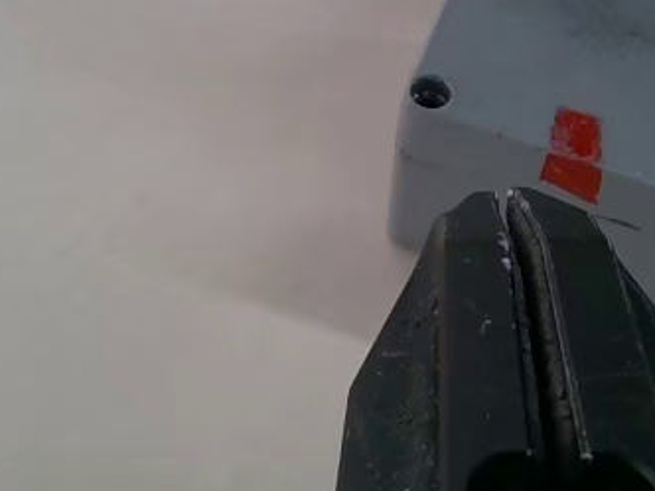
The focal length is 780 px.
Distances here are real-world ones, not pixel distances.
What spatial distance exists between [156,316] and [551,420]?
115 millimetres

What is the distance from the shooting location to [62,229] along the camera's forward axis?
0.173 metres

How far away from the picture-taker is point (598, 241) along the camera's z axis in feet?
0.242

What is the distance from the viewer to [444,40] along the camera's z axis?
134 mm

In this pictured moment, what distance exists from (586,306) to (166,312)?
0.369 feet

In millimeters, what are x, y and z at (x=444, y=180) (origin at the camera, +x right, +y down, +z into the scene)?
(21, -12, 137)

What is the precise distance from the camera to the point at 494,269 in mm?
73

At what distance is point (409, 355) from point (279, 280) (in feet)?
0.328

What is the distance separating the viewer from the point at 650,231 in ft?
0.416

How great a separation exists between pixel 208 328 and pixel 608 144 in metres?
0.087

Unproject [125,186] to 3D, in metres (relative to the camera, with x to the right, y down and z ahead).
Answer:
(-0.044, -0.013, 0.177)

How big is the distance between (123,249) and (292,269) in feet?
0.118

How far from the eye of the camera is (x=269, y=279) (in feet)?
0.550

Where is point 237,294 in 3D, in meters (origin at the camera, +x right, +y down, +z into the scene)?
(-0.018, 0.010, 0.166)

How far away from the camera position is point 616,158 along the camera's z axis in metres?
0.121

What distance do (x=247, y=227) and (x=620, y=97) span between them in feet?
0.276

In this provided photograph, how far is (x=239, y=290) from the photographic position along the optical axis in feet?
0.545

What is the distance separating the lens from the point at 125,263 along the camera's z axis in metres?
0.169
